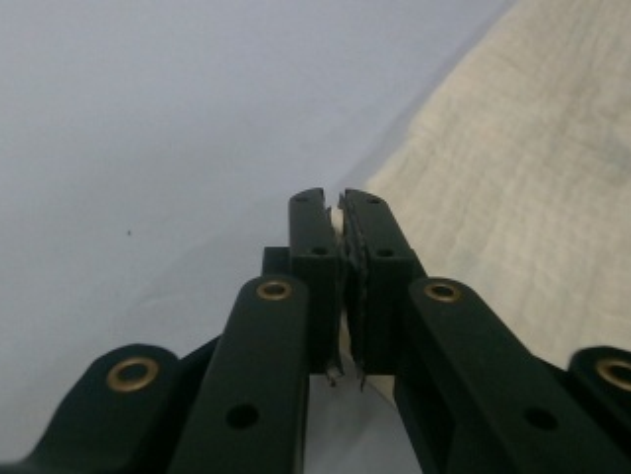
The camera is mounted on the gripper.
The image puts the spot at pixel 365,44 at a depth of 18.2 centimetres.
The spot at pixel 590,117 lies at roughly 18.0 centimetres from the camera.
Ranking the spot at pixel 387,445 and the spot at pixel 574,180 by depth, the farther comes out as the spot at pixel 574,180.
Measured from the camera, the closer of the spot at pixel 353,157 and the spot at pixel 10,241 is the spot at pixel 10,241.
